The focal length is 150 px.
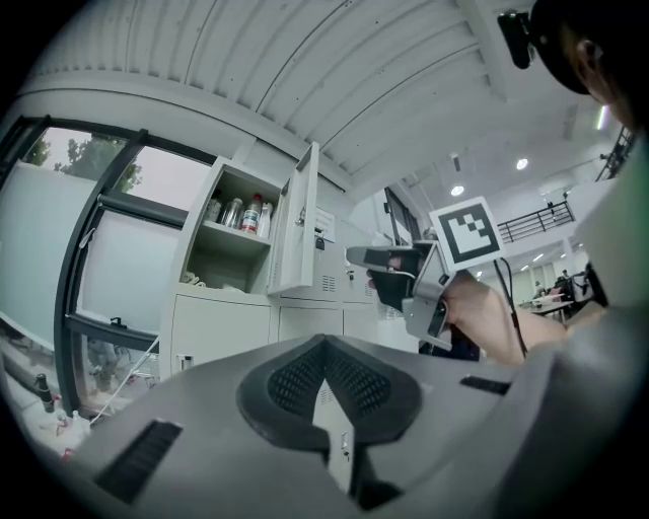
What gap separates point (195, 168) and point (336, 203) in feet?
4.69

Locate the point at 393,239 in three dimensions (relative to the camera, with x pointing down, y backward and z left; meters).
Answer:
(-0.330, -2.463, -1.196)

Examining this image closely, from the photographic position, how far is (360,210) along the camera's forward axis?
1.94 metres

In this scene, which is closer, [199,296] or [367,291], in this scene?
[199,296]

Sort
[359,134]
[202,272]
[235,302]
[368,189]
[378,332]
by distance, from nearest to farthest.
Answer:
[235,302] → [202,272] → [378,332] → [359,134] → [368,189]

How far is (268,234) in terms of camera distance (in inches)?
24.62

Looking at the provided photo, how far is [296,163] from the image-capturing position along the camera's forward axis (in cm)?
137.3

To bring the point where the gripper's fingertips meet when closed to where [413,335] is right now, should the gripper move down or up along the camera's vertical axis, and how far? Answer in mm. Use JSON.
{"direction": "down", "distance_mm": 38}

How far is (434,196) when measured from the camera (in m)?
4.77

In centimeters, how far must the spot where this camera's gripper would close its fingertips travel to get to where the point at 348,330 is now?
59.6

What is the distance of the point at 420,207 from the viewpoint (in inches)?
197.28

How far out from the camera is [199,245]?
22.70 inches

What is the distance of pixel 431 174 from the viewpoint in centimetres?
399.4

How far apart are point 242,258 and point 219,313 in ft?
1.49

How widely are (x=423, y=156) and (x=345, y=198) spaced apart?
3.121ft

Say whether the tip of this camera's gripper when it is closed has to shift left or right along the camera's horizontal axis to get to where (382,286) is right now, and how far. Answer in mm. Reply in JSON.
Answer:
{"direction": "right", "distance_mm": 80}

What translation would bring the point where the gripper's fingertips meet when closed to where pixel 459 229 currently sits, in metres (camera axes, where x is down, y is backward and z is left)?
(-0.082, -0.010, -0.125)

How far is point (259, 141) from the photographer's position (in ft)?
3.71

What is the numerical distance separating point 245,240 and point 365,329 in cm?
67.8

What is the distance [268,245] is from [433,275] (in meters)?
0.55

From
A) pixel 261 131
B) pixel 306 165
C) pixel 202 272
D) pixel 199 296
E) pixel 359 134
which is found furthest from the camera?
pixel 359 134

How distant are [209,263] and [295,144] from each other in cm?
128.7

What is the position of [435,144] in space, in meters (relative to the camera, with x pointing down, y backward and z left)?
(-1.014, -0.986, -0.988)

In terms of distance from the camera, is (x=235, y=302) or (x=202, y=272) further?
(x=202, y=272)

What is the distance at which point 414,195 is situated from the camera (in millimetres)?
4616

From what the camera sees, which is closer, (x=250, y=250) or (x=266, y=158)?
(x=250, y=250)

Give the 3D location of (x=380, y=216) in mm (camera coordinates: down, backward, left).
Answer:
(-688, -2336, -920)
